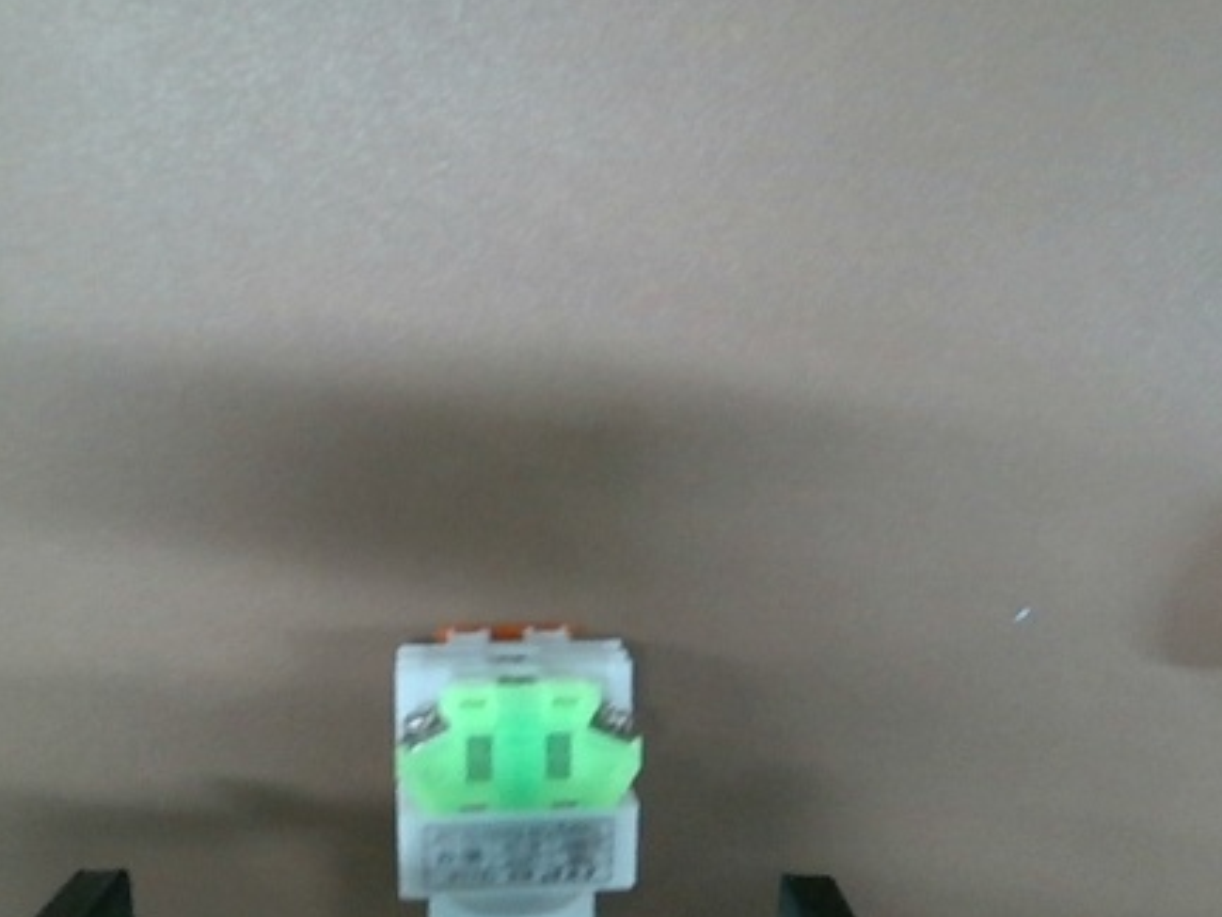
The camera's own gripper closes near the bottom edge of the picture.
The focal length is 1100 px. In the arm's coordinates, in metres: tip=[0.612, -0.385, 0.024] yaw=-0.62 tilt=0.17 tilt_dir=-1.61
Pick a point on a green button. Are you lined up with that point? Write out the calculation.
Green button: pixel (515, 811)
Going straight down, the gripper lands at: (458, 884)
Offset right in the image ≈ 0.009 m
Offset up in the image ≈ 0.011 m
Image right, in the arm's axes = (cos(yaw), sin(yaw)) = (cos(-0.62), sin(-0.62)) = (0.814, -0.581)
Image up, in the arm's axes = (-sin(yaw), cos(yaw)) = (0.581, 0.814)
Move = offset right × image right + offset up × image up = 0.009 × (0.814, -0.581) + 0.011 × (0.581, 0.814) = (0.014, 0.004) m
New position = tip + move = (0.612, -0.385) + (0.014, 0.004) = (0.626, -0.381) m
Length of the move = √(0.014² + 0.004²) = 0.015 m
Lined up (within 0.02 m)? 0.015 < 0.02, so yes
